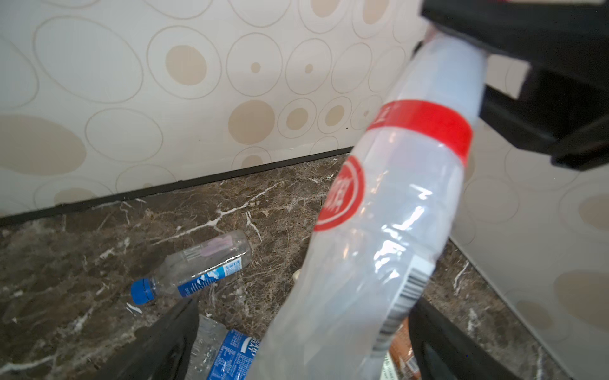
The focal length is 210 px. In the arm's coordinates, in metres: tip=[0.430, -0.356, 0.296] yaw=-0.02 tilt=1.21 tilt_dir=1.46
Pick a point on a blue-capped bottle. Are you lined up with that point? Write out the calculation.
Blue-capped bottle: at (194, 269)
Where the gripper would land if lowered straight down: (251, 370)
Error right in the picture ≈ -0.100 m
Error up in the picture ≈ 0.102 m
Picture right, in the arm's axes = (cos(yaw), sin(yaw)) = (cos(-0.02), sin(-0.02)) = (1.000, -0.020)
Picture up, in the arm's axes = (-sin(yaw), cos(yaw)) = (0.020, 1.000)
Move = error right × picture right + error up × picture up = -0.100 × (1.000, -0.020) + 0.102 × (0.020, 1.000) = (-0.098, 0.104) m
Target = tip + move = (0.430, -0.356) + (-0.098, 0.104) = (0.332, -0.252) m
Length of the move = √((-0.098)² + 0.104²) = 0.143 m
Lined up (within 0.02 m)? 0.143 ≥ 0.02, so no
